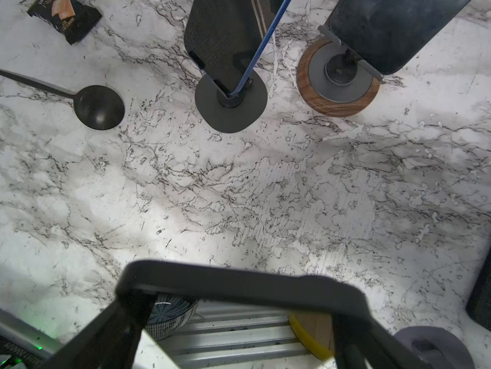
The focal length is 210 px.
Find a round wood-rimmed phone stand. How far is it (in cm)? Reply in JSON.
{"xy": [335, 96], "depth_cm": 23.5}
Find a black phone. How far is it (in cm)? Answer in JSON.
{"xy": [384, 28], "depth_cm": 16.2}
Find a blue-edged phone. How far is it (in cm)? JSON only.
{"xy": [230, 27], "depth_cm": 16.0}
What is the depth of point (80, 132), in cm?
25.7
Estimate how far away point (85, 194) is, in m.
0.244
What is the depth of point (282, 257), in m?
0.219
